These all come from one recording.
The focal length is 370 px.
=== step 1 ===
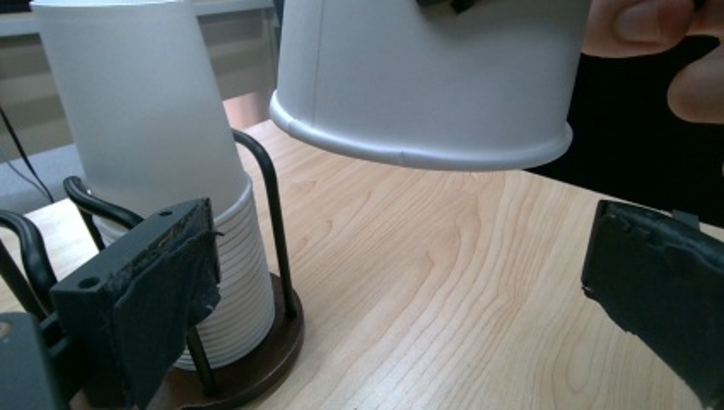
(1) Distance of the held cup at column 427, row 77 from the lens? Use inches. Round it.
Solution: 3 in
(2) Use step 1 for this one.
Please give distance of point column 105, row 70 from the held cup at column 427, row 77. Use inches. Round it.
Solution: 5 in
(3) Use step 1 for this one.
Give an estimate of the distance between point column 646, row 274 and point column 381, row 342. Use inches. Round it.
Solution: 8 in
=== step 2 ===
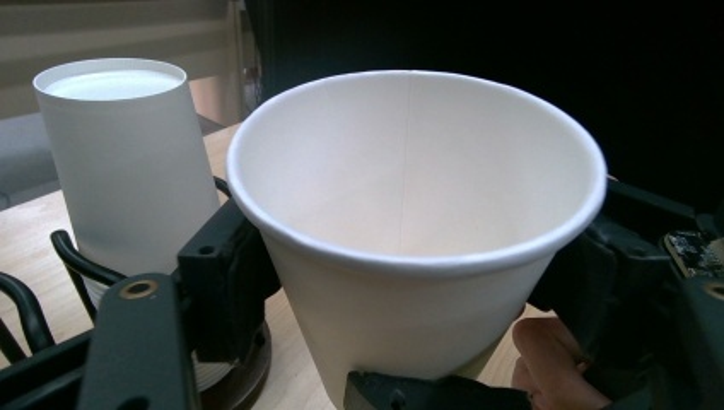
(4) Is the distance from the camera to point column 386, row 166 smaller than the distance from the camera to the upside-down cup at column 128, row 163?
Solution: yes
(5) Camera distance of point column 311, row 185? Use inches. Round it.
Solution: 4 in
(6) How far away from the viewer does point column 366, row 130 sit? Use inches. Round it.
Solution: 4 in
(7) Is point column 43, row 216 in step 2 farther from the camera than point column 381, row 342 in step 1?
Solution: yes
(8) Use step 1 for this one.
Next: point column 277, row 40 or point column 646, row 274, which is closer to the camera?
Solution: point column 646, row 274
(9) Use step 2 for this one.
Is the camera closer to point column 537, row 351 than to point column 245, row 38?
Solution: yes
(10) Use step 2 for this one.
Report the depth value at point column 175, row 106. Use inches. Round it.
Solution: 6 in
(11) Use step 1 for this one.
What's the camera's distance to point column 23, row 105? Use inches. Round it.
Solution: 44 in
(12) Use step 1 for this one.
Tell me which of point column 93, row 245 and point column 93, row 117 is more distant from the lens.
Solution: point column 93, row 245
